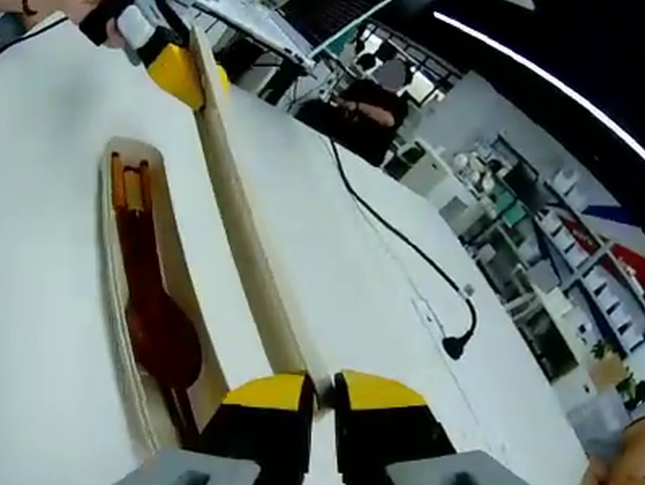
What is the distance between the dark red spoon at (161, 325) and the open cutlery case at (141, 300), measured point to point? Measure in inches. roughly 0.8 in
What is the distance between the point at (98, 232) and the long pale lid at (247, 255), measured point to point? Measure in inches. roughly 5.1 in
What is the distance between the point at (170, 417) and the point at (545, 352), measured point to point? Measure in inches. roughly 140.4 in
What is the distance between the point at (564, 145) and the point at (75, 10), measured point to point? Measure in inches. roughly 218.7 in
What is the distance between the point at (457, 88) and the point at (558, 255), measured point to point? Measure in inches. roughly 125.6 in
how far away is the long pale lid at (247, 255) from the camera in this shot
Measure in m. roughly 0.137 m
